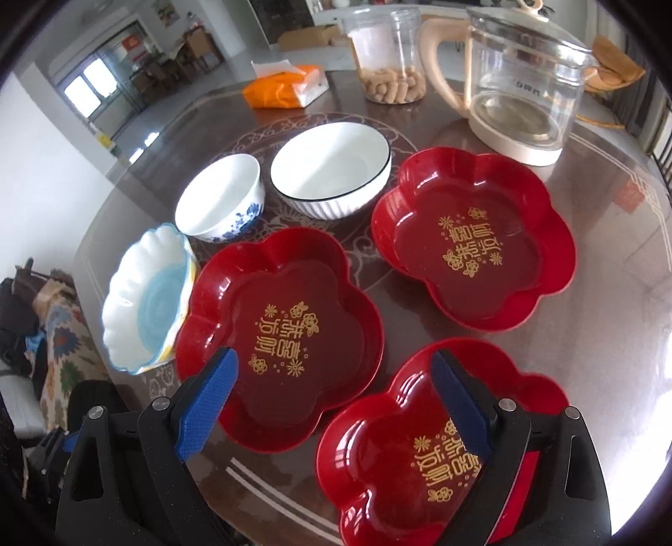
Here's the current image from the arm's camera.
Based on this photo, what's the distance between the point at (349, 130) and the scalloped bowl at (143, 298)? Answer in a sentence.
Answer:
The real-world distance between the point at (349, 130) and the scalloped bowl at (143, 298) is approximately 12.8 inches.
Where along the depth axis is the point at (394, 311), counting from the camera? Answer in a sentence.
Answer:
The photo places the point at (394, 311) at a depth of 8.1 inches.
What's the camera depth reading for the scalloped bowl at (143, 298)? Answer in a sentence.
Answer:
From the look of it, the scalloped bowl at (143, 298) is 10.9 inches from the camera.
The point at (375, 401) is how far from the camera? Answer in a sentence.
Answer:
In camera coordinates, the point at (375, 401) has a depth of 6.0 inches.
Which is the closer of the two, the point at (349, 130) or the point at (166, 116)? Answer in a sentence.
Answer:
Between the point at (349, 130) and the point at (166, 116), the lens is nearest to the point at (349, 130).
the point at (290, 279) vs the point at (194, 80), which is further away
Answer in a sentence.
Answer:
Of the point at (290, 279) and the point at (194, 80), the one sitting further away is the point at (194, 80).
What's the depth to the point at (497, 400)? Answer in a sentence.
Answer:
From the viewpoint of this photo, the point at (497, 400) is 2.7 inches away.
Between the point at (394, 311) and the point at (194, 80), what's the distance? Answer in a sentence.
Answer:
As the crow flies, the point at (394, 311) to the point at (194, 80) is 185.4 inches.
